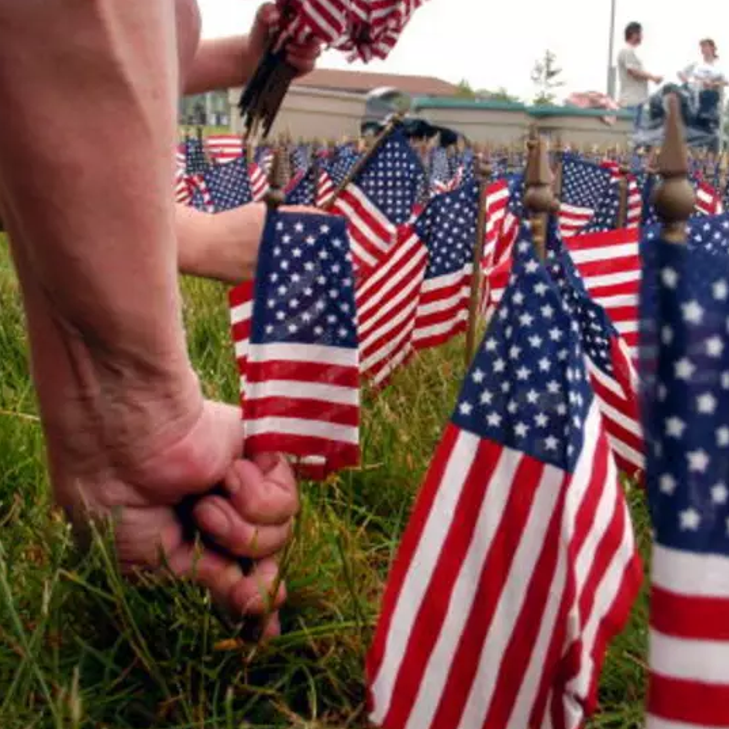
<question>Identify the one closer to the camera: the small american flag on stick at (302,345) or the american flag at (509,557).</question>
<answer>Should be the american flag.</answer>
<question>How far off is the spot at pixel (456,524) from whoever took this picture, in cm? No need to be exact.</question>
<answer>I'd say 101cm.</answer>
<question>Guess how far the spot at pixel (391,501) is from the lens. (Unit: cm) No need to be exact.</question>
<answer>141cm or so.</answer>
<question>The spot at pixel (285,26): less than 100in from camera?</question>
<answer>Yes.</answer>
